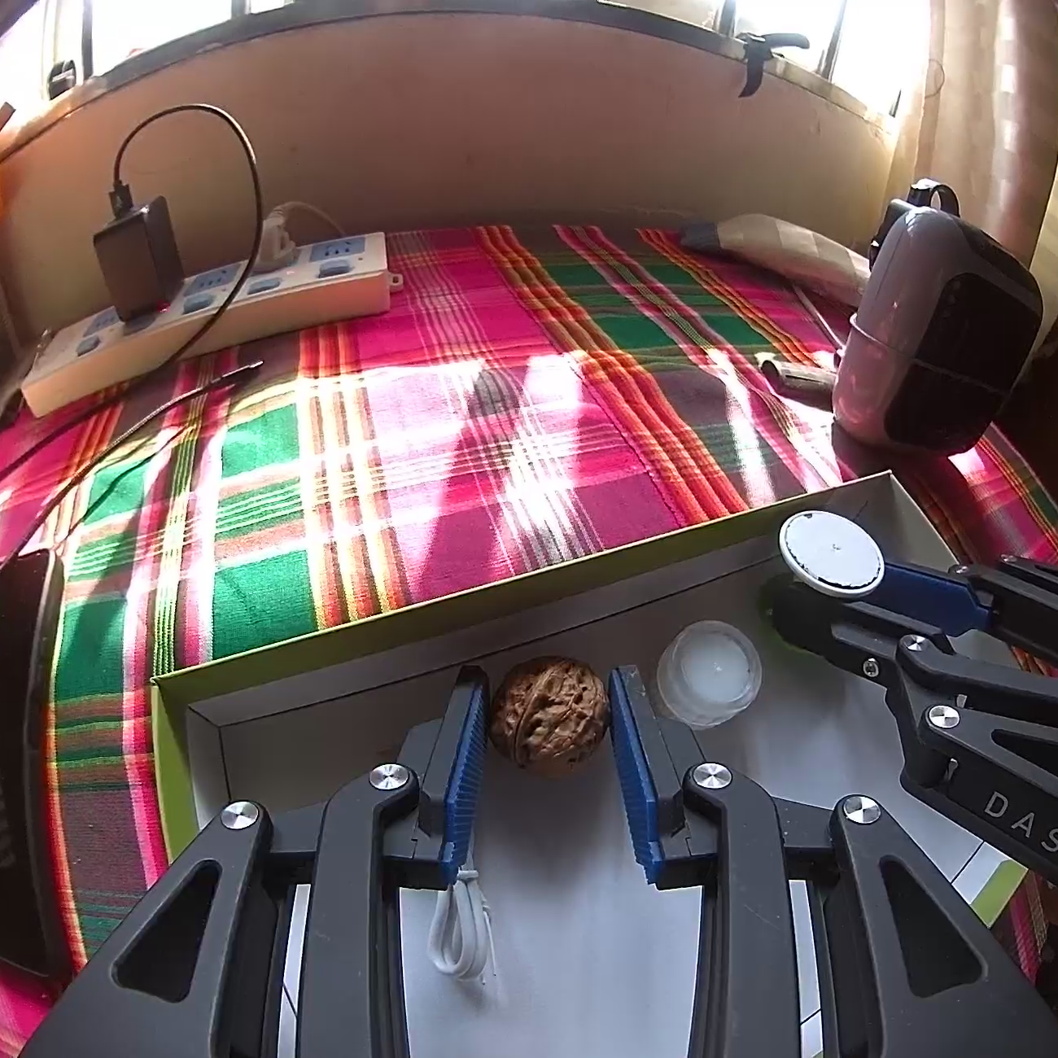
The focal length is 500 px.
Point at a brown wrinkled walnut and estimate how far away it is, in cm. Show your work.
Location: (549, 714)
Opposite edges: (519, 767), (579, 662)
Span in pixels = √((579 − 519)² + (767 − 662)²) = 121 px
Physical span ≈ 2.8 cm
Distance = focal length × physical span / span in pixels = 500 × 2.8 / 121 = 11.6 cm
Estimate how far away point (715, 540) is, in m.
0.134
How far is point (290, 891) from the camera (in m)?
0.062
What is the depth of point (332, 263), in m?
0.222
